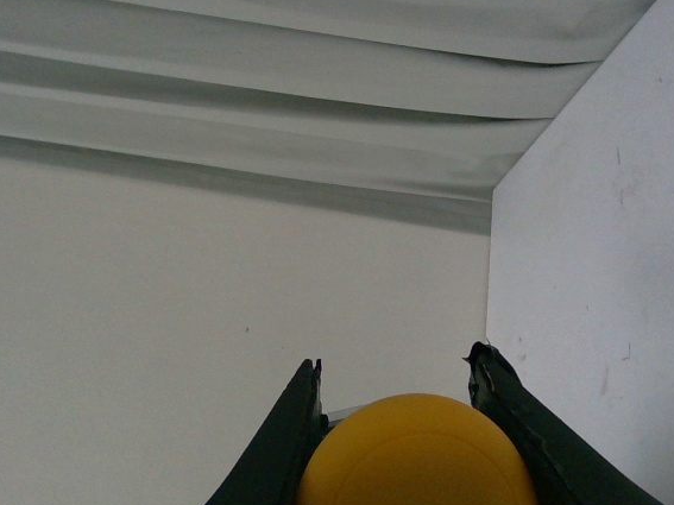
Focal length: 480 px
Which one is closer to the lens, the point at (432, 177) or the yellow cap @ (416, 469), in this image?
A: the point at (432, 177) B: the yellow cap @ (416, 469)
B
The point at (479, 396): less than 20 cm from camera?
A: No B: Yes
B
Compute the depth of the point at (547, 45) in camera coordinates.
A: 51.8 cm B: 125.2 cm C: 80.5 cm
A
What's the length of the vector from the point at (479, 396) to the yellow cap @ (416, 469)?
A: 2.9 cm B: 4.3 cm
A
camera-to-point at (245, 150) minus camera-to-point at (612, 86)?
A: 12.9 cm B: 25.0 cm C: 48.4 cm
B
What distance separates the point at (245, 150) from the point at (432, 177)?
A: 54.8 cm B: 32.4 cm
B
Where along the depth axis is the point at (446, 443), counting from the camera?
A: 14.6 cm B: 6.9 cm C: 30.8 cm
B
